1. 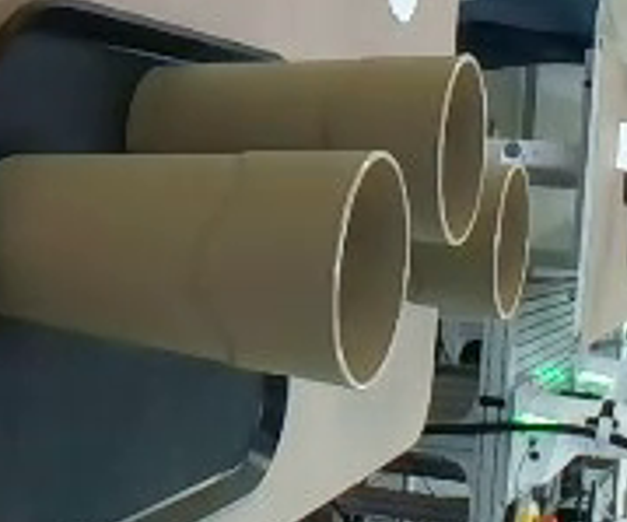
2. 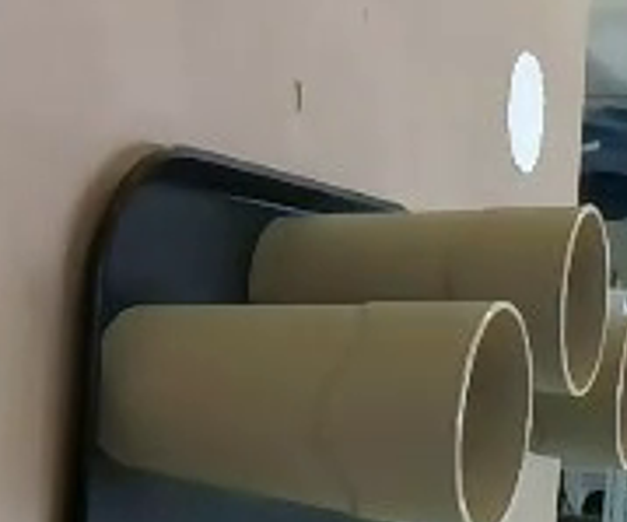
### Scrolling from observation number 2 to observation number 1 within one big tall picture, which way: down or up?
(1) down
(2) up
1

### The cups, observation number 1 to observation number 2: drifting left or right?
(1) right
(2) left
1

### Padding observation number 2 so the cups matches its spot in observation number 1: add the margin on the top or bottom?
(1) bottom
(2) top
1

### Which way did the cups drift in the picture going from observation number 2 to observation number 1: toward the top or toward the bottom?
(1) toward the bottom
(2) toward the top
2

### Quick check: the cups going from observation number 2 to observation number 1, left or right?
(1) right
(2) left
2

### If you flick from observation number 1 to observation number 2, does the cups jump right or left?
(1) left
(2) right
2

